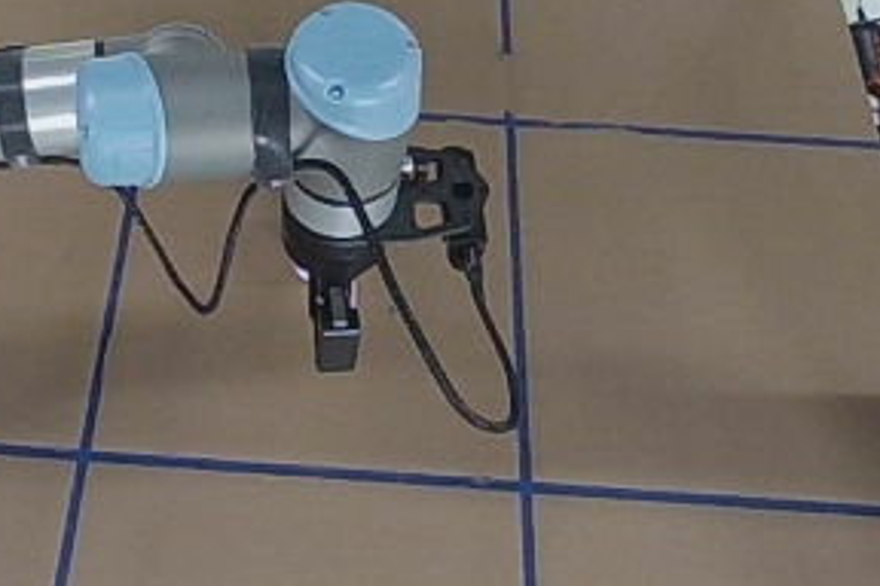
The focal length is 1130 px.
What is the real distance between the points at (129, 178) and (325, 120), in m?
0.12
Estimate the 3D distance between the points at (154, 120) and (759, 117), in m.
0.86
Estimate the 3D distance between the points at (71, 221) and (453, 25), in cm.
49.3
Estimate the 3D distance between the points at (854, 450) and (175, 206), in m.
0.69
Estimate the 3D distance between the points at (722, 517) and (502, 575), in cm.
20.5
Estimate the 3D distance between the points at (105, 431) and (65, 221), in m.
0.23
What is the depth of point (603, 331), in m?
1.10
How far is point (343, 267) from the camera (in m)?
0.75
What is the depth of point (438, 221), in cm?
73.0
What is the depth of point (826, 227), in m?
1.16
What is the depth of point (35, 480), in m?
1.01
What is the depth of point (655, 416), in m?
1.05
